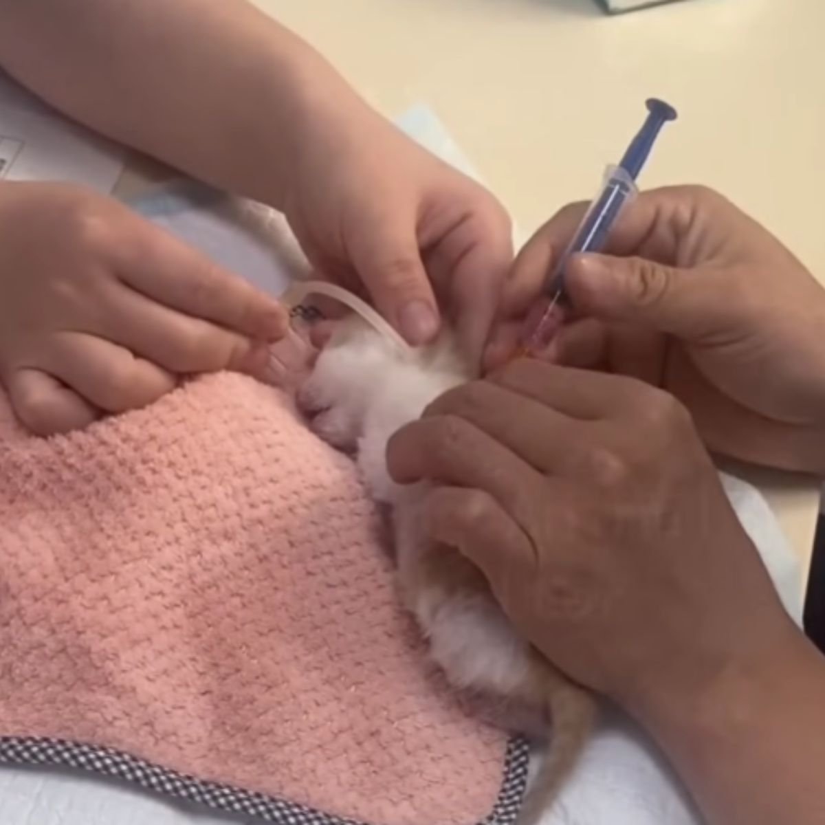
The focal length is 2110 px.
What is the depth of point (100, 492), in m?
0.686
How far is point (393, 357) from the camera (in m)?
0.707
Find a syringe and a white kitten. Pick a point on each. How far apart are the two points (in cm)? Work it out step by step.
Syringe: at (597, 224), depth ≈ 70.7 cm
White kitten: at (430, 572), depth ≈ 66.2 cm
Gap across the image ≈ 12.6 cm
Depth gap = 70.7 - 66.2 = 4.5 cm
Distance = √(gap across the image² + depth gap²) = √(12.6² + 4.5²) = 13.4 cm
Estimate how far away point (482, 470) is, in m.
0.654
